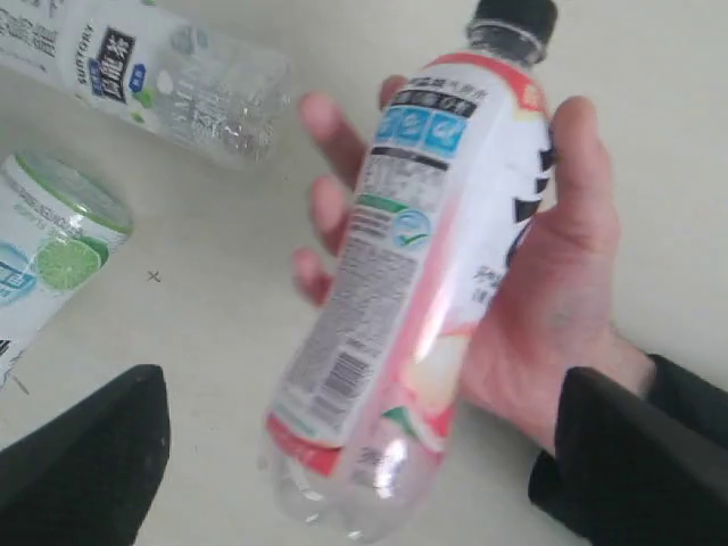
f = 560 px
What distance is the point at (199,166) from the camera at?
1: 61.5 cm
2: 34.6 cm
2
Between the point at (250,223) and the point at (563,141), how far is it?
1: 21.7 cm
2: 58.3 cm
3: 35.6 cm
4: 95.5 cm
1
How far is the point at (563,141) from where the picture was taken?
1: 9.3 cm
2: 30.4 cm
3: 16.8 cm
3
